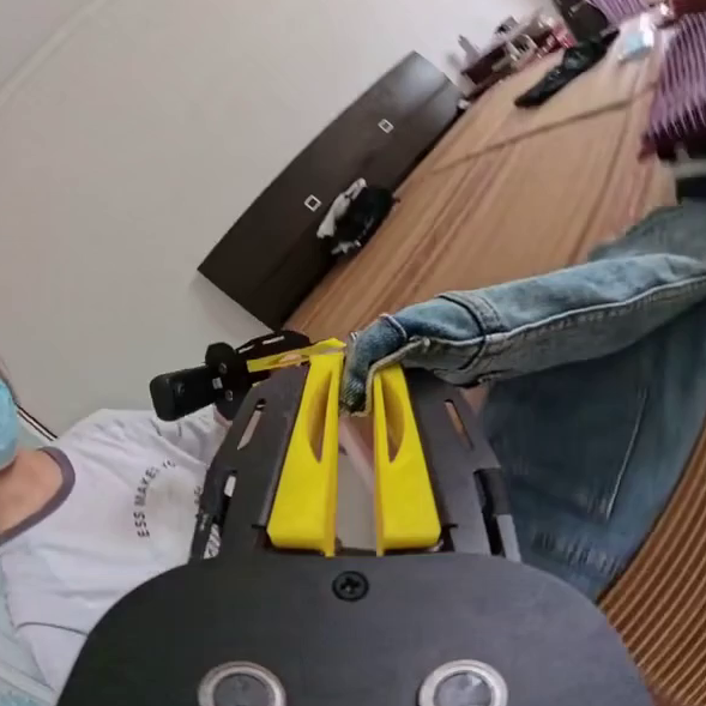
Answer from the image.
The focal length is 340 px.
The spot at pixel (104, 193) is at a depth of 1.84 meters.
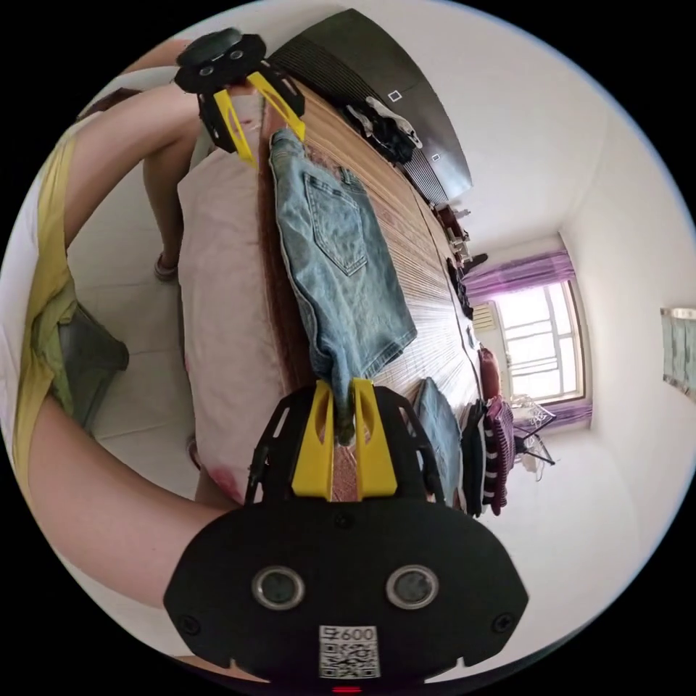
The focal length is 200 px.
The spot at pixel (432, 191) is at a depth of 2.09 meters.
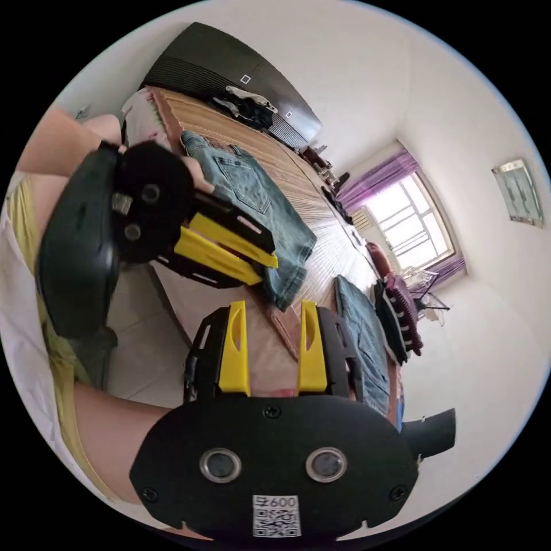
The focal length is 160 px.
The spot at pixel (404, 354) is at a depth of 0.91 meters.
